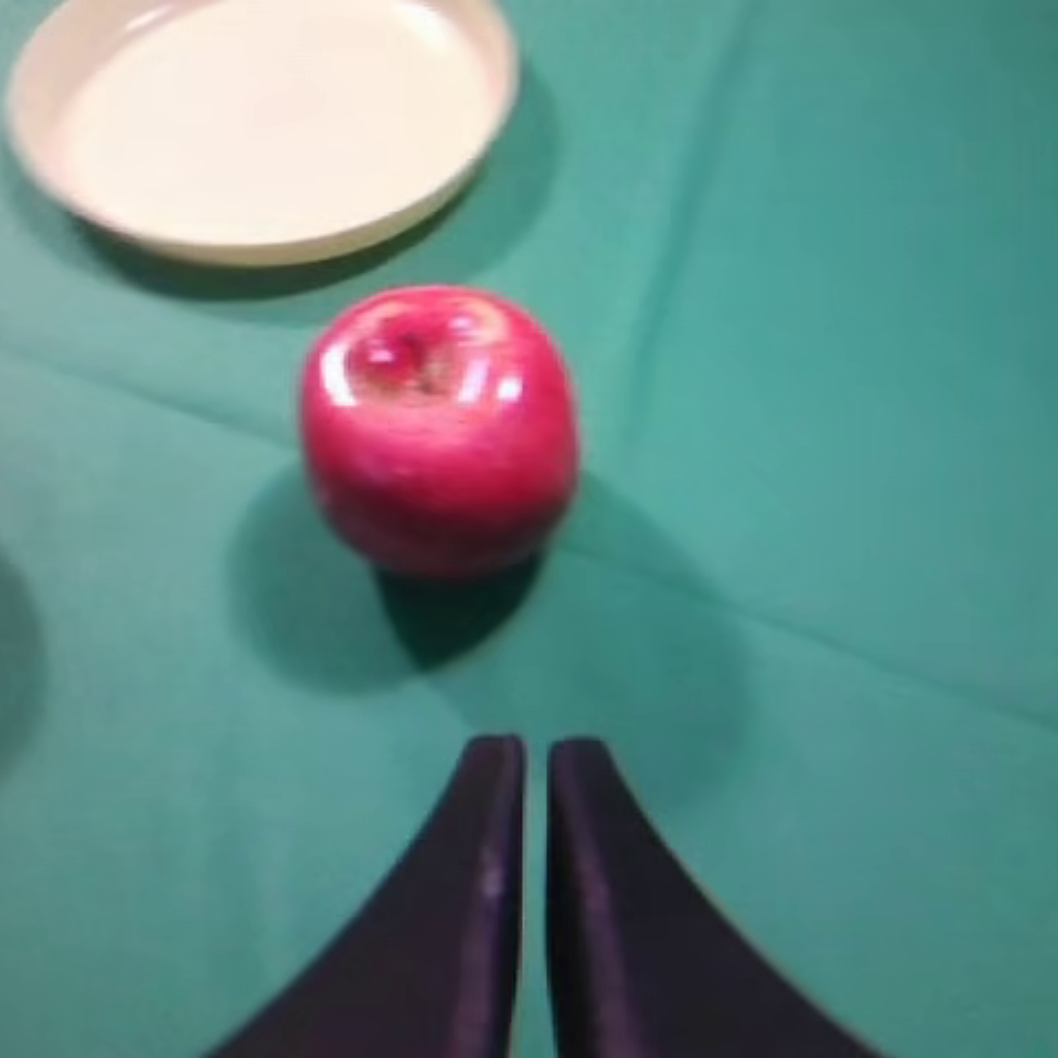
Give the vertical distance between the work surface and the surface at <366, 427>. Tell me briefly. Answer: It's 0.068 m up.
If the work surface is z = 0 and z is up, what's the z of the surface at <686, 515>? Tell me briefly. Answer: It's 0.000 m up.
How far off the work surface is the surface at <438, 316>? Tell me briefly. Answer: It's 0.069 m up.
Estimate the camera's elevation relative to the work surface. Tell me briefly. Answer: The camera is at 0.282 m.
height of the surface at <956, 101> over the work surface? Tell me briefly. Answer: Its height is 0.000 m.
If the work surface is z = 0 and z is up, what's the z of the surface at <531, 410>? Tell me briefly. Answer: It's 0.062 m up.
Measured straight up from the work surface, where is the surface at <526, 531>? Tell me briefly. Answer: Its height is 0.042 m.
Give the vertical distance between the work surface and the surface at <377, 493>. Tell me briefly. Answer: It's 0.061 m up.
